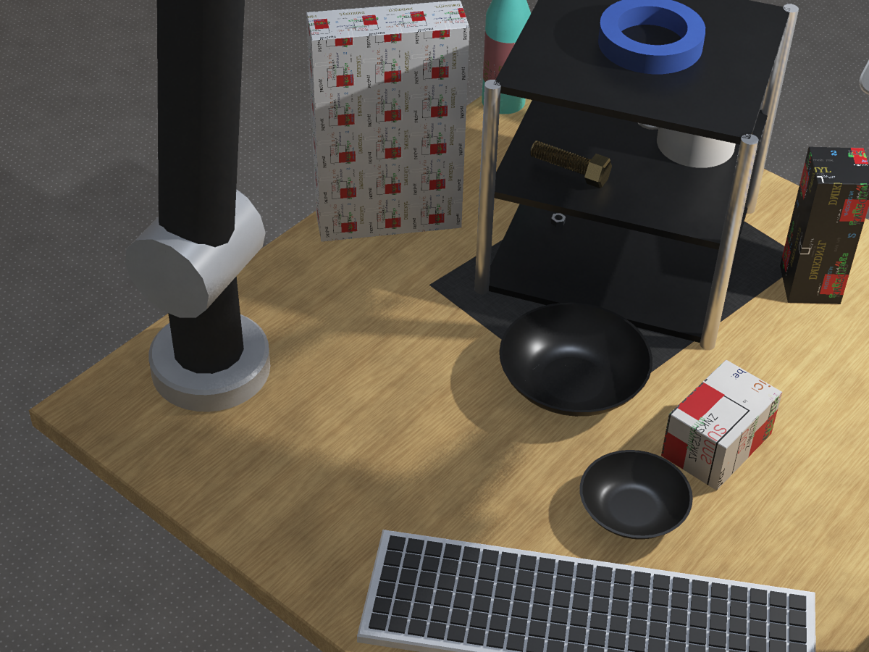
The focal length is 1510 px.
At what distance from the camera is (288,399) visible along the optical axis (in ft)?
5.490

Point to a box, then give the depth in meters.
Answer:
(720, 424), 1.567 meters

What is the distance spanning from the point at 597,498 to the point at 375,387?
0.939ft

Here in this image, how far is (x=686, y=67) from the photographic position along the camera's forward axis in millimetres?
1624

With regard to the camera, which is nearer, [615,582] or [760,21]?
[615,582]

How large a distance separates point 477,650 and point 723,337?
0.529 meters

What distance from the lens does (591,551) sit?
1.532m

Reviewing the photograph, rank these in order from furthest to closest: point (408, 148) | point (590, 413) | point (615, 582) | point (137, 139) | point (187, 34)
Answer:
point (137, 139), point (408, 148), point (590, 413), point (615, 582), point (187, 34)

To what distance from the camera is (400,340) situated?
1.743m

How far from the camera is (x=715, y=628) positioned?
1448 mm

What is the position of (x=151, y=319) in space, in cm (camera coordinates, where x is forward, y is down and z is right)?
(283.5, -1.2, -53.2)

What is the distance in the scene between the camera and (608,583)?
1483 millimetres

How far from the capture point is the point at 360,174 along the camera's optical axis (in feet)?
5.901

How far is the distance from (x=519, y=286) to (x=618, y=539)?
37.7cm

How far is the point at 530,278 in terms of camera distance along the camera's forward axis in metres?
1.808

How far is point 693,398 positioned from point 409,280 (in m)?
0.399

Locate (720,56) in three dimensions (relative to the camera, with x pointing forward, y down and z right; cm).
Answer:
(164.2, -29.4, 31.2)

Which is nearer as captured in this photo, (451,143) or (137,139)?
(451,143)
